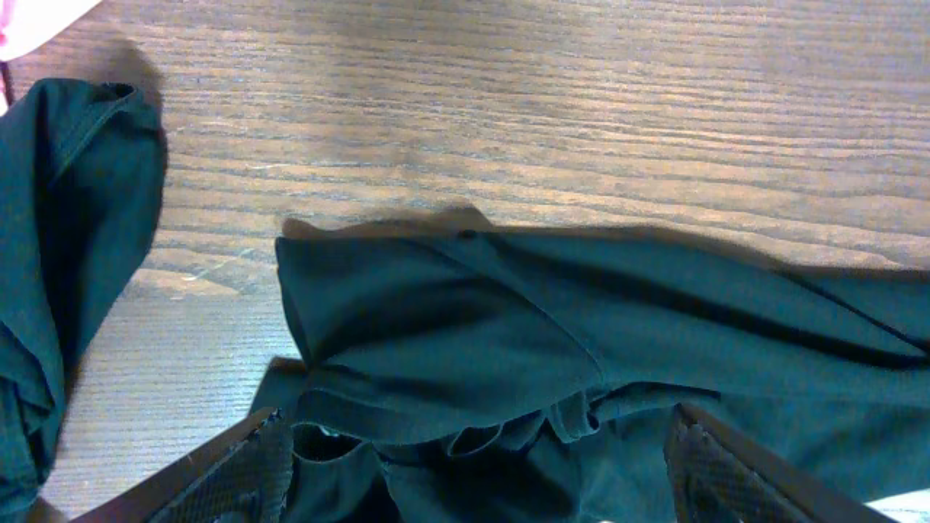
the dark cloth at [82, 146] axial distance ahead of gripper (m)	0.128
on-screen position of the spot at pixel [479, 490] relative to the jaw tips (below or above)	below
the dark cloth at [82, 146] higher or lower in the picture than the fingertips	higher
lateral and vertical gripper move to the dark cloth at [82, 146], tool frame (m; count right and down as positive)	-0.163, -0.029
